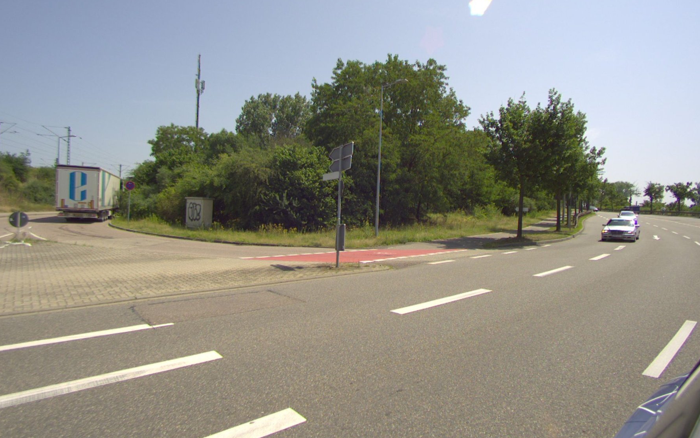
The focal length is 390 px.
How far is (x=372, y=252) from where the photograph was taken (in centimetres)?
1653

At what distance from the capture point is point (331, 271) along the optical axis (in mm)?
10505

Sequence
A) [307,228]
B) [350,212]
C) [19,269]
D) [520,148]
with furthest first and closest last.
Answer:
1. [350,212]
2. [307,228]
3. [520,148]
4. [19,269]

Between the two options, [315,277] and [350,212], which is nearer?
[315,277]

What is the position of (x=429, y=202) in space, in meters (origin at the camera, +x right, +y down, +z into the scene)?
(7.11, -1.46, 35.25)

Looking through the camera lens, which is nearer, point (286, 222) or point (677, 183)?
point (286, 222)

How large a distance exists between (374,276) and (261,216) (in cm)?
1701

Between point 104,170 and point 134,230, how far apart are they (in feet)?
34.4

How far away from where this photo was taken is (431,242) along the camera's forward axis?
21680mm

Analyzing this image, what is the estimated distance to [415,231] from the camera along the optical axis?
2498 cm

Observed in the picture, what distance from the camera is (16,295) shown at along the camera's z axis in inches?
263

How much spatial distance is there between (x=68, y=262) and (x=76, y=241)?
23.1ft

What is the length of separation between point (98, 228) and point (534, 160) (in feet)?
86.4

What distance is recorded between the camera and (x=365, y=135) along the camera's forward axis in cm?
2686

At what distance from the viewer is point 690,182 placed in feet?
244

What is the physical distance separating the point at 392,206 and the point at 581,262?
16746 mm

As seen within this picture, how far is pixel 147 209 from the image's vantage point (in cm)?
3087

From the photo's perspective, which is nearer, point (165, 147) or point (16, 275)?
point (16, 275)

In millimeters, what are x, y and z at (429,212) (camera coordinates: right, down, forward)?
(7105, -599, 35249)

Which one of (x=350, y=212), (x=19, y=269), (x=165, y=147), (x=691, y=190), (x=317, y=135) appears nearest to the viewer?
(x=19, y=269)

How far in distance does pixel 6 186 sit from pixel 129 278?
1840 inches

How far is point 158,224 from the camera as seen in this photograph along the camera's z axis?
27.3 metres

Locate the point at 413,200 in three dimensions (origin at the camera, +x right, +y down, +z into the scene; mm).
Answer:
(4888, -1394, 30184)
